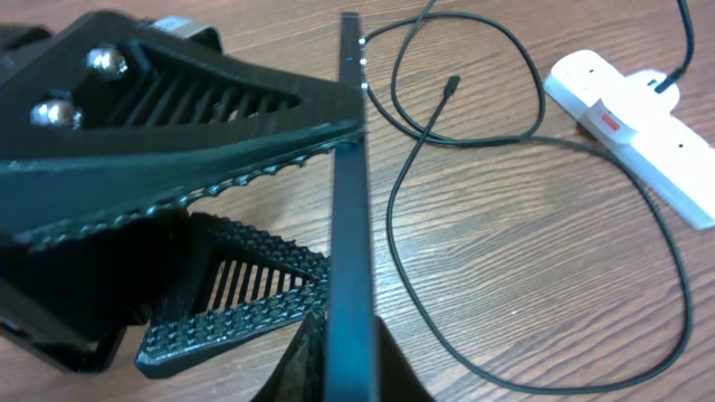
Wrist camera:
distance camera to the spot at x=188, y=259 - 0.151 meters.
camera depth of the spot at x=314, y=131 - 0.079 meters.
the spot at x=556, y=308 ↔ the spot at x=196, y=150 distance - 0.326 meters.
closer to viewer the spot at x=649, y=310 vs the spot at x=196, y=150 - The spot at x=196, y=150.
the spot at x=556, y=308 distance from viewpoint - 0.305 meters.
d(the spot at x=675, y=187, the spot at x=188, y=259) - 0.405 meters.
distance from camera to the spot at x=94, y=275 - 0.107 meters.
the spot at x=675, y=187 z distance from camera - 0.328 meters.
